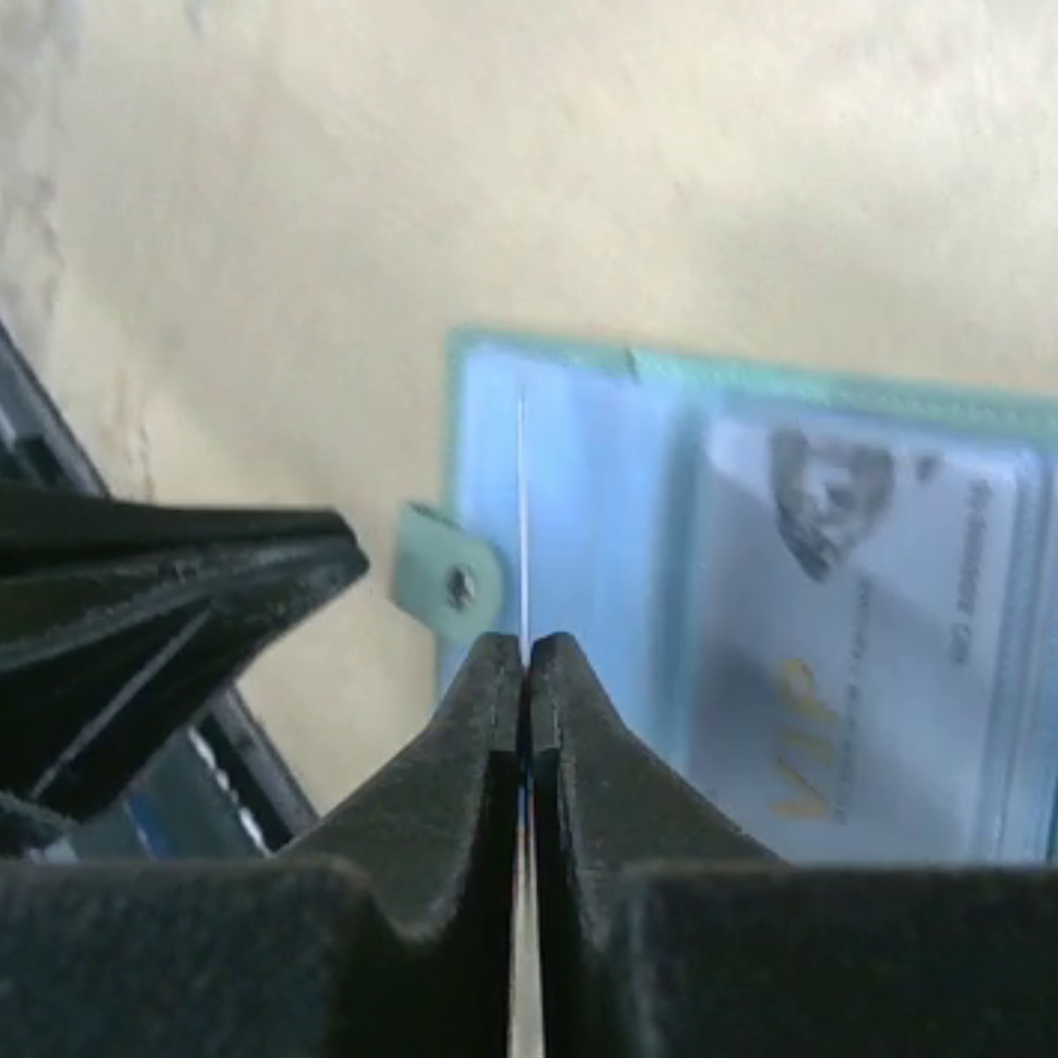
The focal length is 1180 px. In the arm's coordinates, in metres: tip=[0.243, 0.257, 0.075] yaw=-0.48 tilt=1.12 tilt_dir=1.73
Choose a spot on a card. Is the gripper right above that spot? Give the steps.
Card: at (856, 543)
Spot straight below the gripper: (789, 613)
Gap right in the image ≈ 0.013 m
Gap up in the image ≈ 0.012 m
Image right, in the arm's axes = (cos(yaw), sin(yaw)) = (cos(-0.48), sin(-0.48)) = (0.887, -0.462)
Image up, in the arm's axes = (-sin(yaw), cos(yaw)) = (0.462, 0.887)
Move = gap right · image right + gap up · image up = 0.013 · (0.887, -0.462) + 0.012 · (0.462, 0.887) = (0.017, 0.005) m
New position = tip + move = (0.243, 0.257) + (0.017, 0.005) = (0.260, 0.262) m
Length of the move = √(0.017² + 0.005²) = 0.018 m
Lined up (within 0.02 m)? 0.018 < 0.02, so yes
